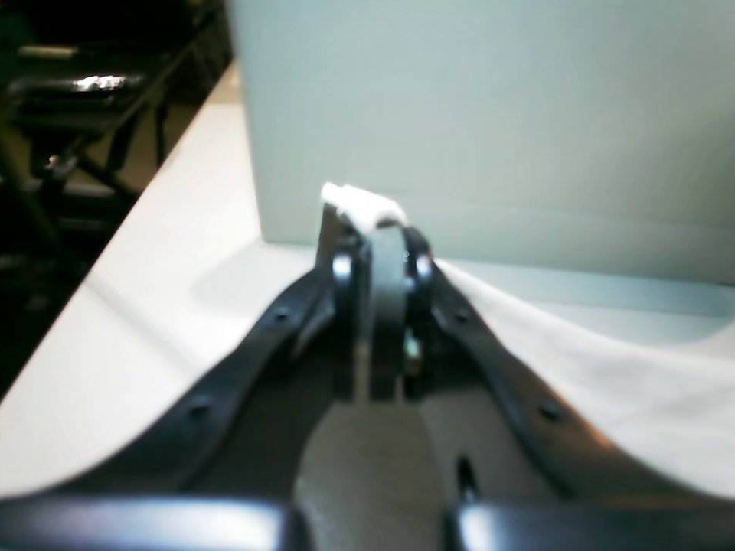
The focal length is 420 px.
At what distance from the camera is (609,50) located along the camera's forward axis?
1.288 feet

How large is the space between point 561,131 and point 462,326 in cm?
44.8

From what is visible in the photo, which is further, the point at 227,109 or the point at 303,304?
the point at 227,109

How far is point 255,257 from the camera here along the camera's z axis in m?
0.59

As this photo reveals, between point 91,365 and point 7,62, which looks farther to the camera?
point 7,62

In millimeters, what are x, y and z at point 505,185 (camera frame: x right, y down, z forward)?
(168, -109, 505)

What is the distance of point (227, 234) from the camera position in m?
0.62

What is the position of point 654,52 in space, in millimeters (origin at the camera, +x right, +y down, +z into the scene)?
(274, -213, 391)

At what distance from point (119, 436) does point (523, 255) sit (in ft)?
1.74

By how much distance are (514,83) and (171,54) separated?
66.0 centimetres

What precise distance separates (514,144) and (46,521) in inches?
19.74

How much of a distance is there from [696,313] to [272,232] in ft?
1.94

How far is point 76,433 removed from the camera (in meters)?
0.41

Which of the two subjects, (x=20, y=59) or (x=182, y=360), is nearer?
(x=182, y=360)

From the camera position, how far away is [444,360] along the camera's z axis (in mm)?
87

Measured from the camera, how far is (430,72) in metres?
0.42

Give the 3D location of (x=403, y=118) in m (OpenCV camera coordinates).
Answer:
(0.039, -0.171, 0.453)

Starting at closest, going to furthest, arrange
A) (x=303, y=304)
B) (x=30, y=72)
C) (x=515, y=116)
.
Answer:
1. (x=303, y=304)
2. (x=515, y=116)
3. (x=30, y=72)

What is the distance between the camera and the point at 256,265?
58.0 cm

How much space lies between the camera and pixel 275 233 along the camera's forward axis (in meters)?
0.58

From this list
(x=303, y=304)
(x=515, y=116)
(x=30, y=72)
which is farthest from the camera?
(x=30, y=72)

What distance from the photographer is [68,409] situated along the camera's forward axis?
0.43m
